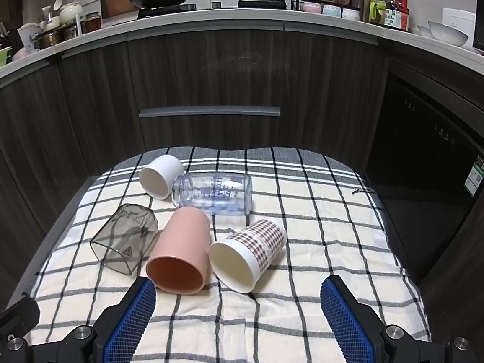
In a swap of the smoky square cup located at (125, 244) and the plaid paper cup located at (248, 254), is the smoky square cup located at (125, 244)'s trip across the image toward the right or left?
right

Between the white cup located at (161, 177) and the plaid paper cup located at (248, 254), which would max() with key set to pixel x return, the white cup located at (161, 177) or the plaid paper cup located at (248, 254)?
the plaid paper cup

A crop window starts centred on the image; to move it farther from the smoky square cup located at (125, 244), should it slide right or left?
right

